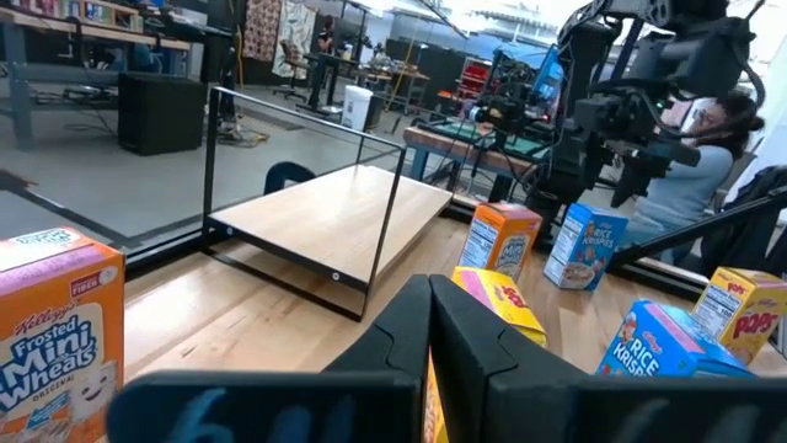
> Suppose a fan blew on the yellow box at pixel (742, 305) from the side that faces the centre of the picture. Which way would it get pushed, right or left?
right
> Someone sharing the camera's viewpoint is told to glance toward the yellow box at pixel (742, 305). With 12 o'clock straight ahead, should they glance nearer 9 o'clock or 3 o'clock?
3 o'clock
